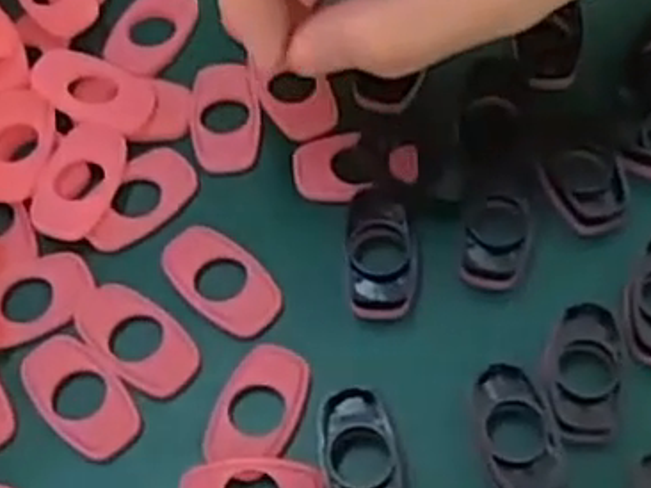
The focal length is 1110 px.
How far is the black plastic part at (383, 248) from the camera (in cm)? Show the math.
Edge pixels: (376, 187), (384, 324)
True size ~ 3.5 cm
Size in the image = sqrt((384 - 376)**2 + (324 - 187)**2) = 137 px
Distance = focal length * true size / size in the image = 1110 * 3.5 / 137 = 28.4 cm
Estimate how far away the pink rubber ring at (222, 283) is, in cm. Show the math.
Edge pixels: (170, 240), (274, 324)
True size ~ 3.4 cm
Size in the image = sqrt((274 - 170)**2 + (324 - 240)**2) = 134 px
Distance = focal length * true size / size in the image = 1110 * 3.4 / 134 = 28.2 cm
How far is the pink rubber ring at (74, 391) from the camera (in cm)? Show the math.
Edge pixels: (31, 350), (129, 448)
True size ~ 3.3 cm
Size in the image = sqrt((129 - 31)**2 + (448 - 350)**2) = 139 px
Distance = focal length * true size / size in the image = 1110 * 3.3 / 139 = 26.4 cm
